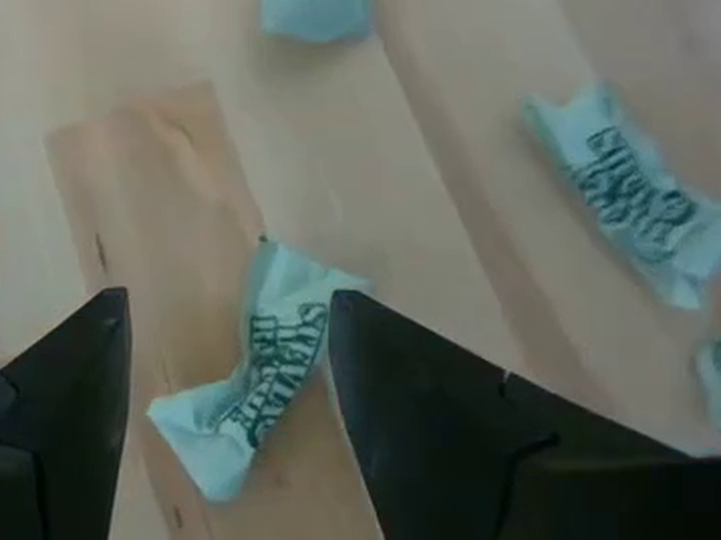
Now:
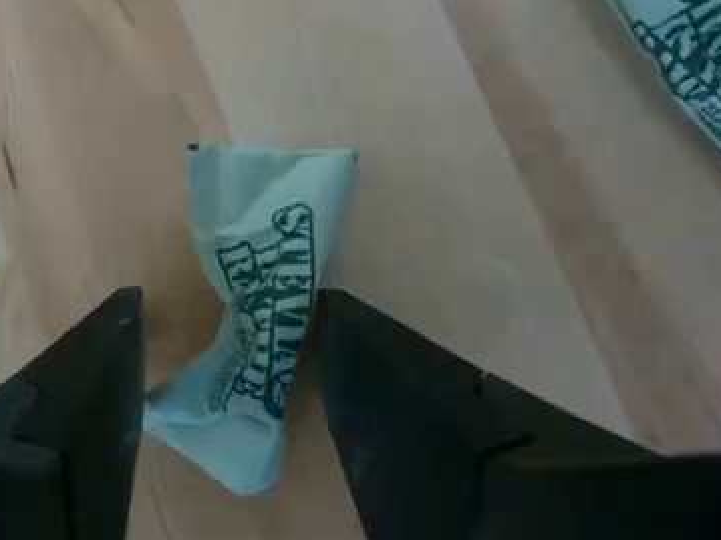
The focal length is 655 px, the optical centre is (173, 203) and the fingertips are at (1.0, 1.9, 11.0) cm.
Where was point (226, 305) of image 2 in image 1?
[244, 356]
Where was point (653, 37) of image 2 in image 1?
[580, 177]
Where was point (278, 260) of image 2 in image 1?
[293, 338]
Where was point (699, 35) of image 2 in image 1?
[613, 176]
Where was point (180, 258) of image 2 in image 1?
[224, 327]
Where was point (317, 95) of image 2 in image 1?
[334, 211]
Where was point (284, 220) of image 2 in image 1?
[307, 312]
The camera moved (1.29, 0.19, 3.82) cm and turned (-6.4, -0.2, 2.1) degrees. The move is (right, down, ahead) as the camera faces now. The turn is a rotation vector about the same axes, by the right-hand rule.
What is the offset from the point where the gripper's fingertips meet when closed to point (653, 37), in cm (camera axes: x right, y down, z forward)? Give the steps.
Same point in image 1: (580, 177)
Lens distortion: small
Corrected for the turn = (580, 177) rotated by (6.4, 0.2, -2.1) degrees = (586, 88)
Shift in x = 586 - 653 = -67 px
Pixels from centre = 586 - 173 = 413 px
Depth = (focal length × move right - pixels from centre × move ahead) / shift = (655 × 1.29 - 413 × 3.82) / (-67) = (844.95 - 1577.66) / (-67) = -732.71 / (-67) = 10.9 cm
Right of the camera = (x - centre x) × depth / focal length = (653 - 173) × 10.9 / 655 = 8.0 cm
Down from the camera = (y - centre y) × depth / focal length = (37 - 203) × 10.9 / 655 = -2.8 cm
From the fingertips = (right, down, depth) - fingertips = (8.0, -2.8, 10.9) - (1.0, 1.9, 11.0) = (7.0, -4.7, -0.1) cm
Is that point where the fingertips would close? no
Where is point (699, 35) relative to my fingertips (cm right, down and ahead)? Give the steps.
Same point in image 1: (613, 176)
Lens distortion: small
Corrected for the turn = (613, 176) rotated by (6.4, 0.2, -2.1) degrees = (619, 85)
Shift in x = 619 - 699 = -80 px
Pixels from centre = 619 - 173 = 446 px
Depth = (focal length × move right - pixels from centre × move ahead) / shift = (655 × 1.29 - 446 × 3.82) / (-80) = (844.95 - 1703.72) / (-80) = -858.77 / (-80) = 10.7 cm
Right of the camera = (x - centre x) × depth / focal length = (699 - 173) × 10.7 / 655 = 8.6 cm
Down from the camera = (y - centre y) × depth / focal length = (35 - 203) × 10.7 / 655 = -2.7 cm
From the fingertips = (right, down, depth) - fingertips = (8.6, -2.7, 10.7) - (1.0, 1.9, 11.0) = (7.6, -4.6, -0.3) cm
Is that point where the fingertips would close? no
